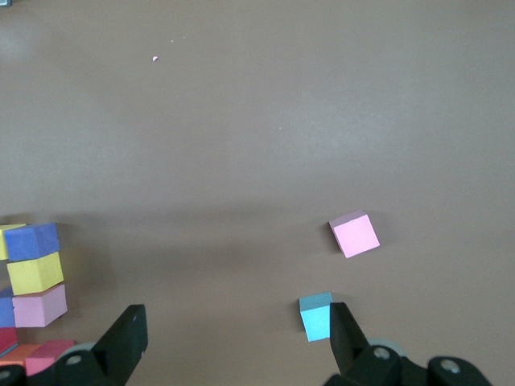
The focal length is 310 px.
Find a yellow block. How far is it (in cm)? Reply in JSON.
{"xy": [30, 277], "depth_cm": 58.5}
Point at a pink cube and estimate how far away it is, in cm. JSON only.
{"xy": [352, 229], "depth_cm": 53.4}
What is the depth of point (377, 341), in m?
0.60
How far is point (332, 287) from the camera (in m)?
0.60
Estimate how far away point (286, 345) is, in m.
0.62
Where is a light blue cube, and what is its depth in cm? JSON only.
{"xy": [315, 314], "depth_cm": 55.8}
